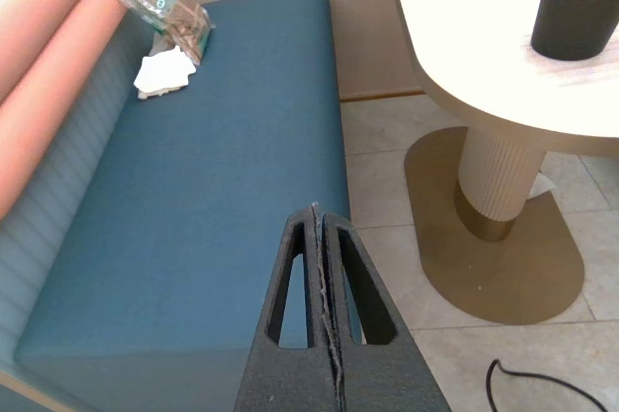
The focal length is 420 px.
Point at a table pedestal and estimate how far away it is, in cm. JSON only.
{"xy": [501, 260], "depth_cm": 108.7}
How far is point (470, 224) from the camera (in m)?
1.153
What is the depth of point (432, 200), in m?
1.244
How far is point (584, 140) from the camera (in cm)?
34.6
